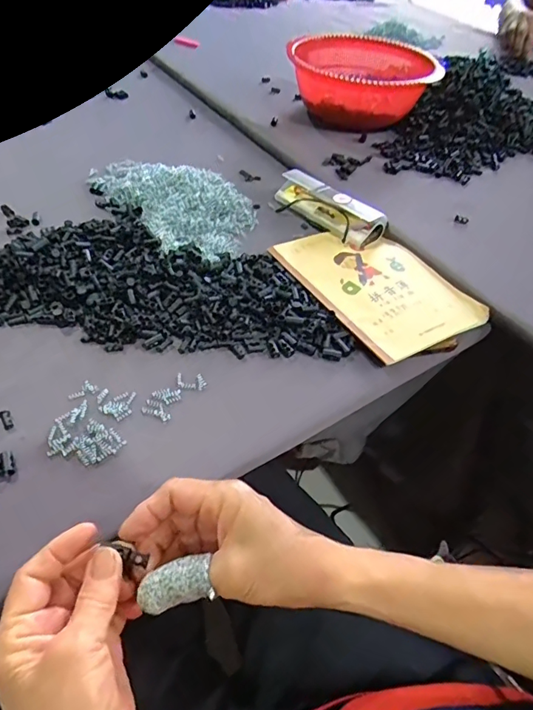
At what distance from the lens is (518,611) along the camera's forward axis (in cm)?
27.3

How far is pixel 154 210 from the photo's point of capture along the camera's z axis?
0.584m

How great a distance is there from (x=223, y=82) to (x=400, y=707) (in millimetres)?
938

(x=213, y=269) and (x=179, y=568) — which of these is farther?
(x=213, y=269)

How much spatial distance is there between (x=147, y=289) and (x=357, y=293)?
0.220 metres

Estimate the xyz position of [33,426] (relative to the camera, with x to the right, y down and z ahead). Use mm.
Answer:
(-188, 58, 382)

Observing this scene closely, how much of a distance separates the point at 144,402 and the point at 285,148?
0.506 m

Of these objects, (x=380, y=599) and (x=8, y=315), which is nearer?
(x=380, y=599)

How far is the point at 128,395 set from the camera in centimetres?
40.6

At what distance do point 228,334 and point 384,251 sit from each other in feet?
0.737

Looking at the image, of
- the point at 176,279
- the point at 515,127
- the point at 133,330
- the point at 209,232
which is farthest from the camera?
the point at 515,127

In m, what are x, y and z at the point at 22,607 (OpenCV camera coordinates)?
(-0.128, 0.133, 0.248)

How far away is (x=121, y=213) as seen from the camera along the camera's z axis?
58.8cm

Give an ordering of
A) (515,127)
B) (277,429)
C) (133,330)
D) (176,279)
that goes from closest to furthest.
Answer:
(277,429), (133,330), (176,279), (515,127)

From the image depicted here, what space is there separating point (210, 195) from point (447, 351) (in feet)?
1.145

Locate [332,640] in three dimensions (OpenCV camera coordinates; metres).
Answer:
(0.050, 0.218, 0.362)

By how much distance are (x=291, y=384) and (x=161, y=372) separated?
118 mm

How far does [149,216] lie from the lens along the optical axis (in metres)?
0.573

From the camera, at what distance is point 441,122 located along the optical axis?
29.36 inches

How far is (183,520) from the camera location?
0.296m

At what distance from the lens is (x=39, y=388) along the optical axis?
0.411 meters

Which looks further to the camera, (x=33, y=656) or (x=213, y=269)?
(x=213, y=269)

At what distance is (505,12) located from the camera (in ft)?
3.966
